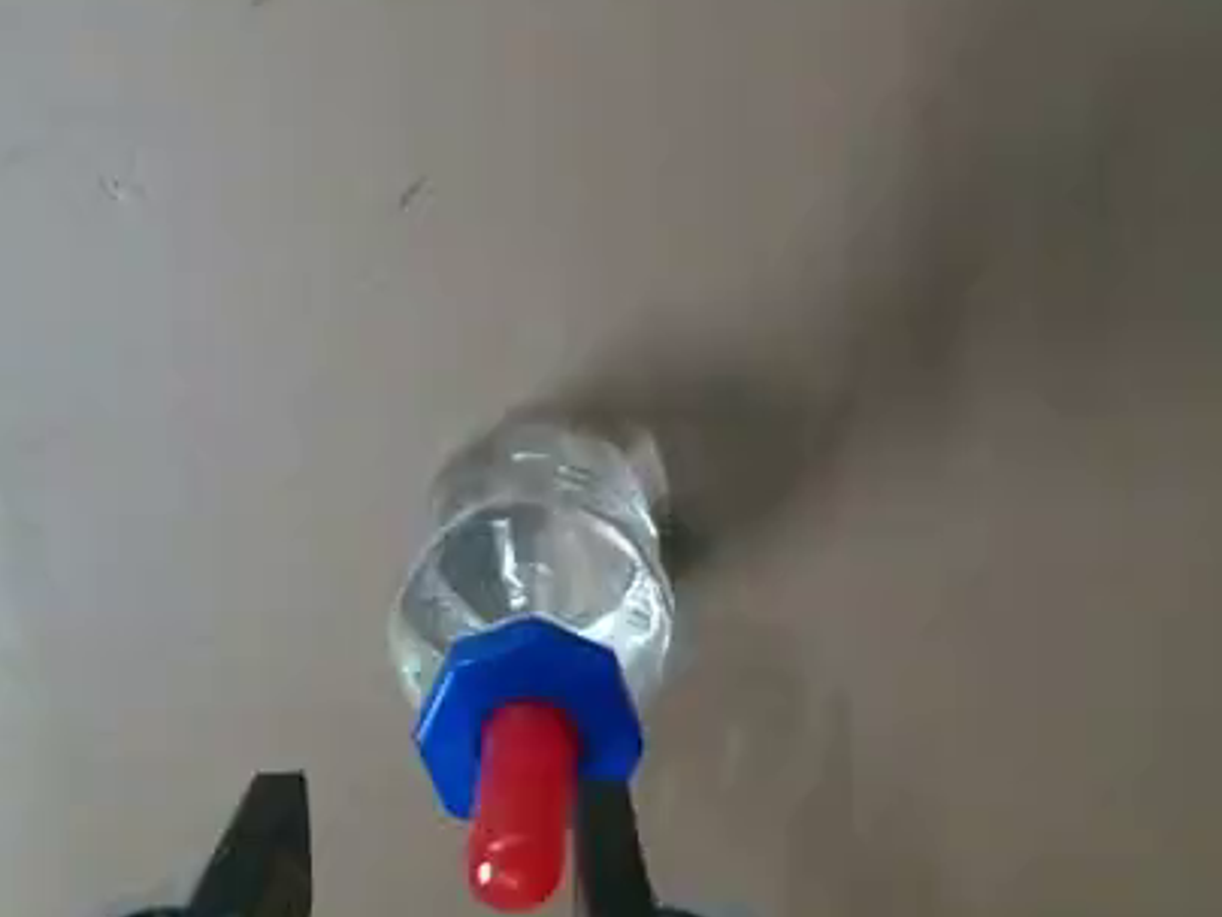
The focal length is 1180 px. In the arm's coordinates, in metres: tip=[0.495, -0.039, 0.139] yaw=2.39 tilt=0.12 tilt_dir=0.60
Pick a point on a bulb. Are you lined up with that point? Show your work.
Bulb: at (518, 800)
Going straight down, the gripper lands at: (460, 726)
Error right in the image ~ 0.009 m
Error up in the image ~ -0.001 m
Image right, in the arm's axes = (cos(yaw), sin(yaw)) = (cos(2.39), sin(2.39)) = (-0.731, 0.683)
Image up, in the arm's axes = (-sin(yaw), cos(yaw)) = (-0.683, -0.731)
Move = error right * image right + error up * image up = 0.009 * (-0.731, 0.683) + (-0.001) * (-0.683, -0.731) = (-0.006, 0.007) m
Target = tip + move = (0.495, -0.039) + (-0.006, 0.007) = (0.489, -0.032) m
Length of the move = sqrt((-0.006)**2 + 0.007**2) = 0.009 m
Lined up (within 0.02 m)? 0.009 < 0.02, so yes
